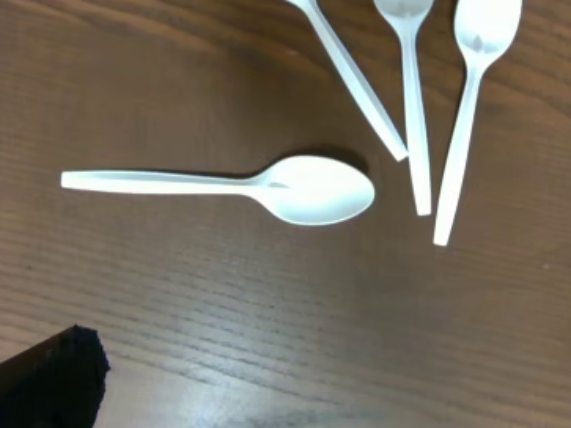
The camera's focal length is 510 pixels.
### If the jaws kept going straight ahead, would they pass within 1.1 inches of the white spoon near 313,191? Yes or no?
No.

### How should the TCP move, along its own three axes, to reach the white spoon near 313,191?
Left by 0.5 inches; down by 2.3 inches; forward by 7.0 inches.

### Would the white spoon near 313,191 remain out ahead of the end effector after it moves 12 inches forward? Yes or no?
No.

